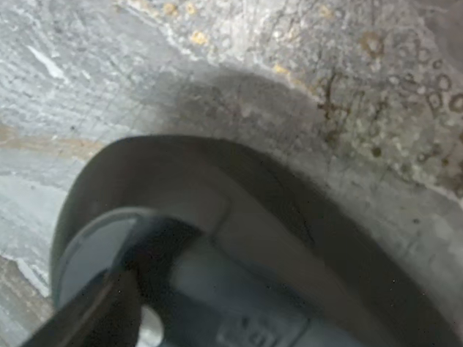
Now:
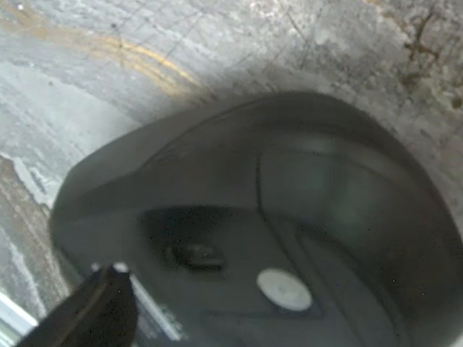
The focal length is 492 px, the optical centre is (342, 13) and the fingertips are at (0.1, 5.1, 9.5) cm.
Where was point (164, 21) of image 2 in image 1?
[113, 117]
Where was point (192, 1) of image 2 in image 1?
[132, 96]
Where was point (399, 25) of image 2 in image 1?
[310, 89]
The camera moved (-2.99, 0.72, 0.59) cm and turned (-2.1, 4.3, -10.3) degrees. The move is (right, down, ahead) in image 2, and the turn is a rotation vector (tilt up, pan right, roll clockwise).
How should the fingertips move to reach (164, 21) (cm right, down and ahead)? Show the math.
In image 1: (113, 117)
Lens distortion: small
Without the rotation = (113, 117) rotated by (2.1, -4.3, 10.3) degrees = (54, 55)
Disparity in x = 54 - 164 = -110 px
Pixels from centre = 54 - 342 = -288 px
Depth = (focal length * move right - pixels from centre * move ahead) / disparity = (492 * (-2.99) - (-288) * 0.59) / (-110) = (-1471.08 - (-169.92)) / (-110) = -1301.16 / (-110) = 11.8 cm
Right of the camera = (x - centre x) * depth / focal length = (164 - 342) * 11.8 / 492 = -4.3 cm
Down from the camera = (y - centre y) * depth / focal length = (21 - 13) * 11.8 / 492 = 0.2 cm
Offset = (right, down, depth) - fingertips = (-4.3, 0.2, 11.8) - (0.1, 5.1, 9.5) = (-4.4, -4.9, 2.3) cm
Between the fingers? no
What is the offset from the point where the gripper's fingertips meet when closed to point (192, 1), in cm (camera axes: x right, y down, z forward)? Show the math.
In image 1: (132, 96)
Lens distortion: small
Without the rotation = (132, 96) rotated by (2.1, -4.3, 10.3) degrees = (78, 37)
Disparity in x = 78 - 192 = -114 px
Pixels from centre = 78 - 342 = -264 px
Depth = (focal length * move right - pixels from centre * move ahead) / disparity = (492 * (-2.99) - (-264) * 0.59) / (-114) = (-1471.08 - (-155.76)) / (-114) = -1315.32 / (-114) = 11.5 cm
Right of the camera = (x - centre x) * depth / focal length = (192 - 342) * 11.5 / 492 = -3.5 cm
Down from the camera = (y - centre y) * depth / focal length = (1 - 13) * 11.5 / 492 = -0.3 cm
Offset = (right, down, depth) - fingertips = (-3.5, -0.3, 11.5) - (0.1, 5.1, 9.5) = (-3.6, -5.4, 2.0) cm
Between the fingers? no
